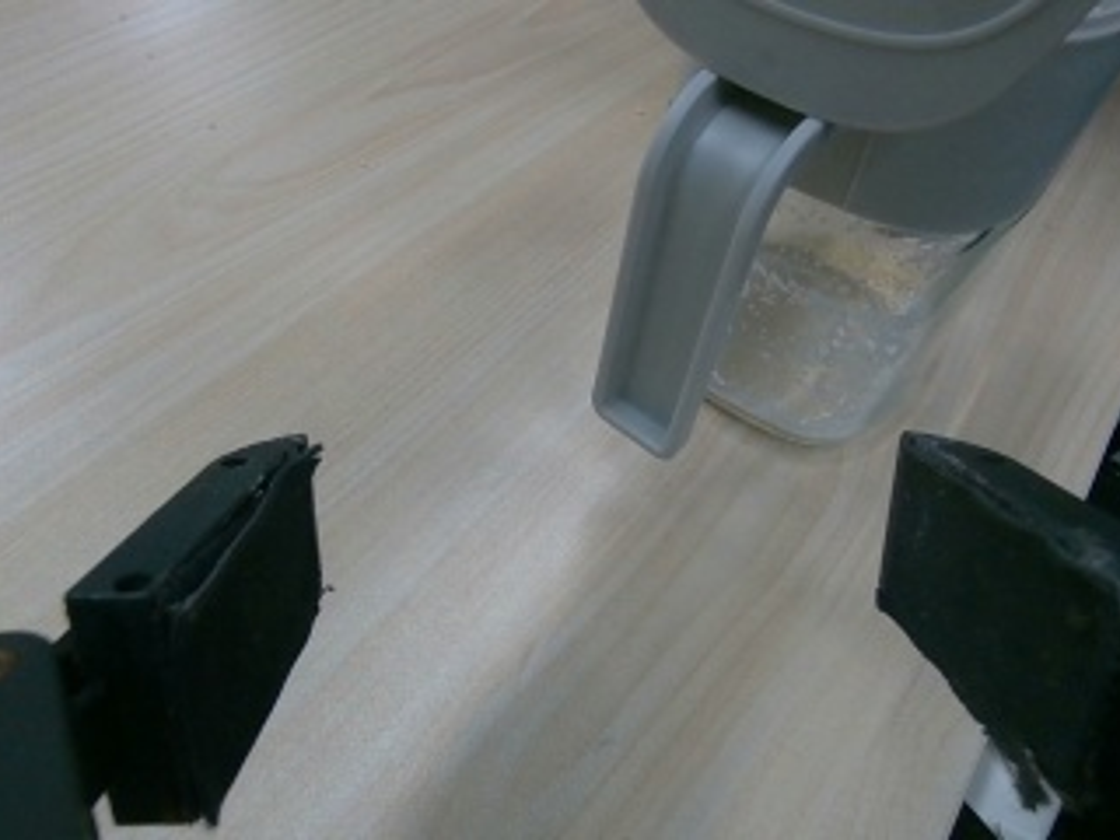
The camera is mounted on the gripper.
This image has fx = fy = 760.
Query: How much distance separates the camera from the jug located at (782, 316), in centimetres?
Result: 16.7 cm
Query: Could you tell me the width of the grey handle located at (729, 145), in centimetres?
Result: 2.1 cm
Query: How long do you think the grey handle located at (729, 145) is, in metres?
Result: 0.068 m
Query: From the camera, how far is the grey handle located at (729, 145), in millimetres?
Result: 120 mm
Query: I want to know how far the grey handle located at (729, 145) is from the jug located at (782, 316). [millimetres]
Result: 56 mm
